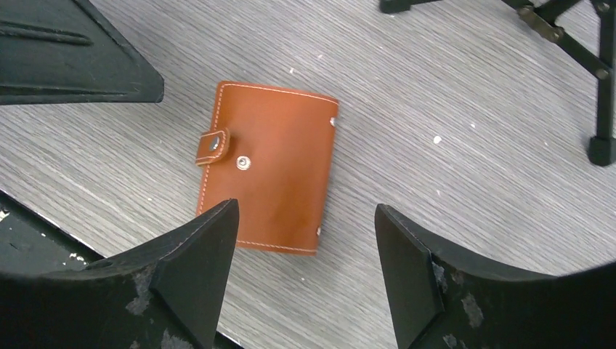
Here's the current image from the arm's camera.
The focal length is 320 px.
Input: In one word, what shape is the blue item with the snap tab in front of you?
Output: Rectangular, though it's brown rather than blue.
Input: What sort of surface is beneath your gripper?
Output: A light, wood-grained surface.
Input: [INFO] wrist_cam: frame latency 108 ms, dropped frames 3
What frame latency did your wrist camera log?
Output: 108 ms
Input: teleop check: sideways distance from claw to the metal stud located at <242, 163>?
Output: 4.0 centimetres to the left.
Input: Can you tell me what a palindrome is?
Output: A palindrome is a word or phrase that reads the same forwards and backwards, such as 'level'.
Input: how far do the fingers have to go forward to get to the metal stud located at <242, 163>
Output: 4.9 centimetres.
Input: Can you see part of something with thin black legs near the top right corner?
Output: Yes, partly in view.
